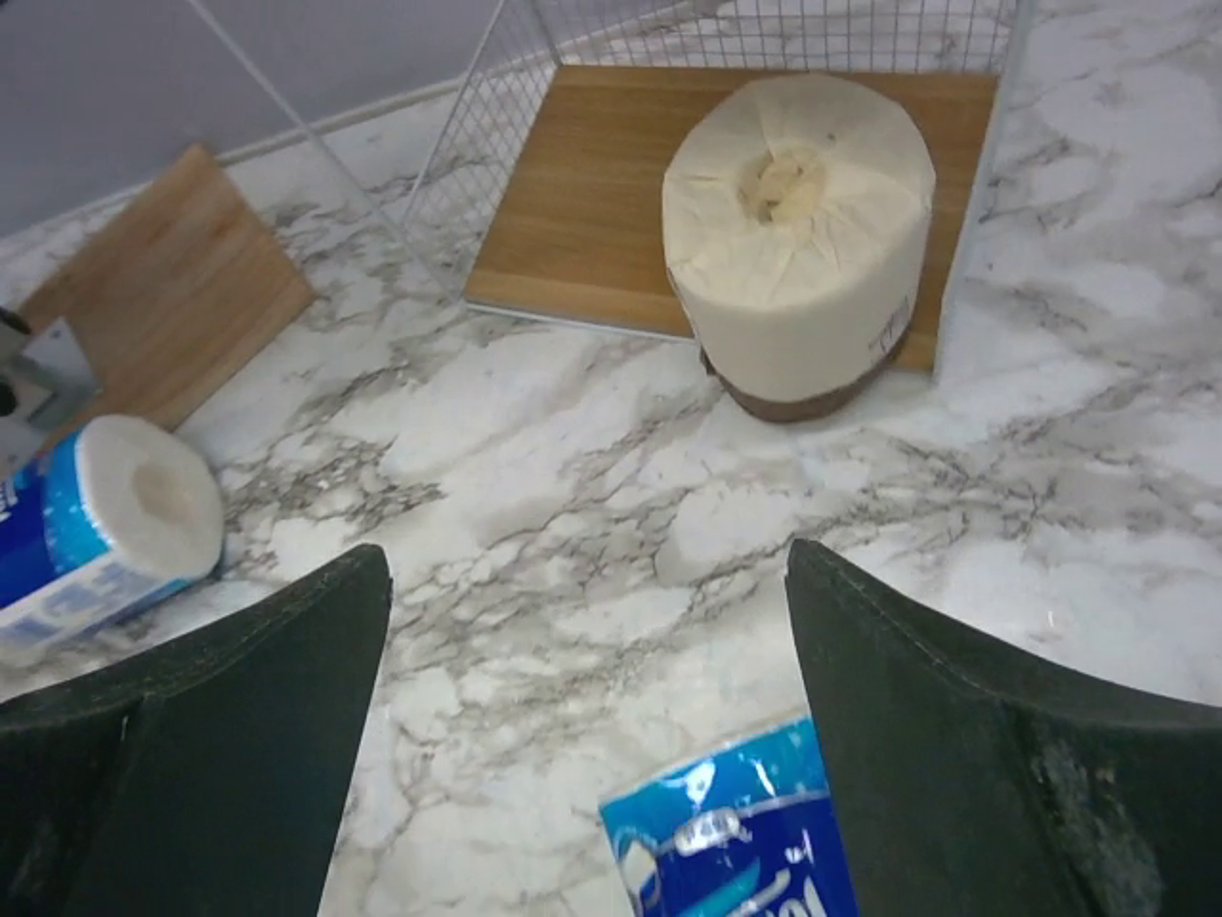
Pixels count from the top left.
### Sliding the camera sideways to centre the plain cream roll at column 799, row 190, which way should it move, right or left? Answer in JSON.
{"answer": "right"}

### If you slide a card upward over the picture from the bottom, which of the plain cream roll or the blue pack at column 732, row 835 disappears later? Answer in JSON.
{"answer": "the plain cream roll"}

